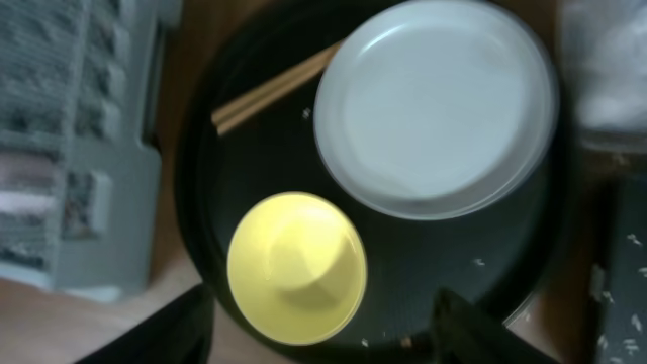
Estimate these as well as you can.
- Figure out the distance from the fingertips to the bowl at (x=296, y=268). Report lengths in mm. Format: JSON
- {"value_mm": 218}
